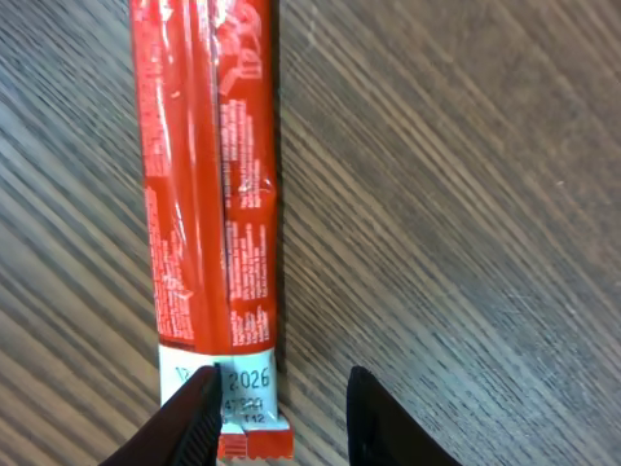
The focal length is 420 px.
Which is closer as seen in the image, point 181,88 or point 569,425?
point 181,88

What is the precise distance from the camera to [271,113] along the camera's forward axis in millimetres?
92

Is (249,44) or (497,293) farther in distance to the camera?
(497,293)

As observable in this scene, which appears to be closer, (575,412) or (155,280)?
(155,280)

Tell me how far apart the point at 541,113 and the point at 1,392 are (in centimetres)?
15.5

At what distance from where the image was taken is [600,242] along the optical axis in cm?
10.5

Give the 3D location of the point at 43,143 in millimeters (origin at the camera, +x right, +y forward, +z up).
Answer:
(-64, 96, 22)

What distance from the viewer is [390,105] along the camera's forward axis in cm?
9.7

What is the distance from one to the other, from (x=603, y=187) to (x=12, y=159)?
0.14 meters

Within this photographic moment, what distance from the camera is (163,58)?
0.08m

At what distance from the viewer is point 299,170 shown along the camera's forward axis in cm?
9.9

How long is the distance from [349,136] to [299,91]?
0.051ft

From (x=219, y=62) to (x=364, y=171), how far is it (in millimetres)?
40

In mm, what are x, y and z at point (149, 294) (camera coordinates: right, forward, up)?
(-41, 104, -16)

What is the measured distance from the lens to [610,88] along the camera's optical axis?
0.10 meters

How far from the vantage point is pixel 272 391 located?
0.10m

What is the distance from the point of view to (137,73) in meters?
0.09

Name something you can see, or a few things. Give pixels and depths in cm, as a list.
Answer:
- wooden table (494, 194): 10.2 cm
- packet (203, 194): 8.8 cm
